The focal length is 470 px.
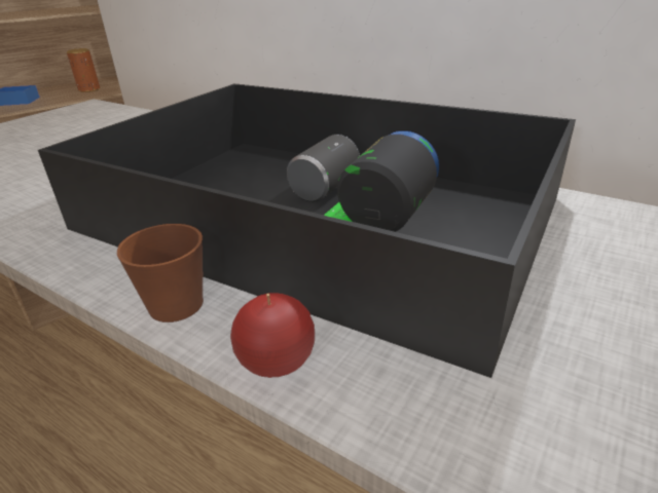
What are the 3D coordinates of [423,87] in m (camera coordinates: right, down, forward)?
(0.178, -0.300, 0.887)

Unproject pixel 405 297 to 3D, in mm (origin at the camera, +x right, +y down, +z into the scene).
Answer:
(68, 45, 419)

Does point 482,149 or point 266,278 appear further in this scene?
point 482,149

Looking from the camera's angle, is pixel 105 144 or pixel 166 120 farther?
pixel 166 120

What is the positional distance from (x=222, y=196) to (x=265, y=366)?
18.2cm

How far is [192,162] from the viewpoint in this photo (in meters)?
0.851

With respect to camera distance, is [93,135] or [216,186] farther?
[216,186]

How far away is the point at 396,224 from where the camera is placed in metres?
0.500

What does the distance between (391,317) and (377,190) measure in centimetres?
13.5

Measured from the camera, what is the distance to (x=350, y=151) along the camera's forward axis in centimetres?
73.4

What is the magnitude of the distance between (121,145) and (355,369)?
0.517 m

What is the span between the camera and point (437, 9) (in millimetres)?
810

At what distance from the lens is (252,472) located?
111.3 centimetres

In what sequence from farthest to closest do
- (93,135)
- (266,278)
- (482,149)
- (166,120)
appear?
(166,120), (482,149), (93,135), (266,278)

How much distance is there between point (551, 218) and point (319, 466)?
805mm

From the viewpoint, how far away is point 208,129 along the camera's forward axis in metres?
0.865

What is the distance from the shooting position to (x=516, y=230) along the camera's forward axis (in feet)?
2.046

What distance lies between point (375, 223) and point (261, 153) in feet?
1.504

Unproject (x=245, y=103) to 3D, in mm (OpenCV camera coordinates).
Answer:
(-162, -277, 907)

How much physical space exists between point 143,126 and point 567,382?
2.211 feet

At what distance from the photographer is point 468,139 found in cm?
72.3

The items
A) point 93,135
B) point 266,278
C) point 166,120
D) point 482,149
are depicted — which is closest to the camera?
point 266,278

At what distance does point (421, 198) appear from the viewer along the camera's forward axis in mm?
509
